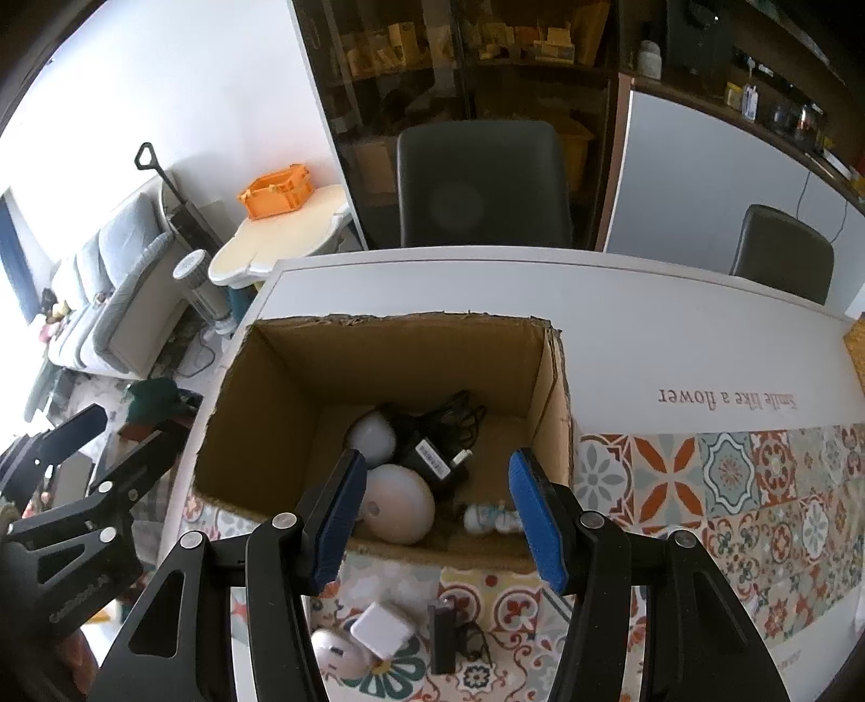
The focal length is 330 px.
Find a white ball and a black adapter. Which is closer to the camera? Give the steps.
White ball: pixel (373, 435), depth: about 29.2 cm
Black adapter: pixel (444, 638), depth: about 20.5 cm
Comparison: 20.5 < 29.2
Closer to the camera: black adapter
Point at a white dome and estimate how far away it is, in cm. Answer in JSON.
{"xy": [403, 508], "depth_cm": 24.5}
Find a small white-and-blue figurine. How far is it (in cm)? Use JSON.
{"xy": [490, 519], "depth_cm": 24.7}
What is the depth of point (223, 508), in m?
0.162
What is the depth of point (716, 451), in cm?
26.9
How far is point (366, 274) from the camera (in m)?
0.485
